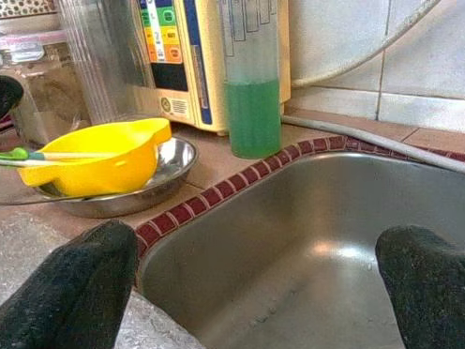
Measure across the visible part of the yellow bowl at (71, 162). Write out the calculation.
Real size: about 11.9 cm
Endpoints: (18, 169), (156, 153)
Size in pixels = sqrt((156 - 18)^2 + (169 - 153)^2) = 139 px
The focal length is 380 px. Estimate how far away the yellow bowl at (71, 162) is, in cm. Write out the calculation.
Depth = focal length * real size / size in pixels = 380 * 11.9 / 139 = 32.5 cm
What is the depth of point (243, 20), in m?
0.355
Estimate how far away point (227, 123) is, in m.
0.448
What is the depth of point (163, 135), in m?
0.371
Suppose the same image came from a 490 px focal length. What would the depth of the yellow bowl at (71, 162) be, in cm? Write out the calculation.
Depth = focal length * real size / size in pixels = 490 * 11.9 / 139 = 41.9 cm
